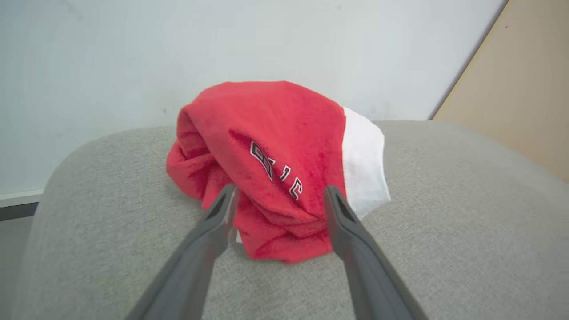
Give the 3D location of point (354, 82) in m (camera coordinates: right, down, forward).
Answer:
(0.226, -0.303, 0.678)

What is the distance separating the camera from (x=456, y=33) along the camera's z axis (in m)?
0.733

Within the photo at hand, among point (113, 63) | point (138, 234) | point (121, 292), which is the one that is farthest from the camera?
point (113, 63)

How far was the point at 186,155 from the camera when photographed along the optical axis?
0.153m

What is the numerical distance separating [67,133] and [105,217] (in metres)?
0.417

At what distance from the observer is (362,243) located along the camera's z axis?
7.4 centimetres

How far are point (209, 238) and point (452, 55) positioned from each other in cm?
109.9

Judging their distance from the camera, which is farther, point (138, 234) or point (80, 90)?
point (80, 90)

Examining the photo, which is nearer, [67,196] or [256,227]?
[256,227]

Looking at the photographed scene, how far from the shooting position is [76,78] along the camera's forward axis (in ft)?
1.204

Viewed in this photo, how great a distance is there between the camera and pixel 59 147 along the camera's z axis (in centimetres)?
42.3

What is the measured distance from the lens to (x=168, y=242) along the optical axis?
0.140 m

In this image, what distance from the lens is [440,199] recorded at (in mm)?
214

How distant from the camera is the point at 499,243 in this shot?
0.177 meters

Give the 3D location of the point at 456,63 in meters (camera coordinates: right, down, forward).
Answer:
(0.702, -0.462, 0.834)

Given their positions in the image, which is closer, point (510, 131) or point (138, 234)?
point (138, 234)

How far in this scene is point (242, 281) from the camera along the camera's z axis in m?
0.126

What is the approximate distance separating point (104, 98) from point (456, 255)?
1.911ft

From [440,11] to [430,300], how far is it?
0.879 meters

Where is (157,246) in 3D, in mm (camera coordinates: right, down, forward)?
(-81, 44, 138)

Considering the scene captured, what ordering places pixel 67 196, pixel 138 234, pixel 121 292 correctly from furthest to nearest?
1. pixel 67 196
2. pixel 138 234
3. pixel 121 292

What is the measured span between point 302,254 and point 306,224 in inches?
0.83

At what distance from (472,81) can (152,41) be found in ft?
3.450
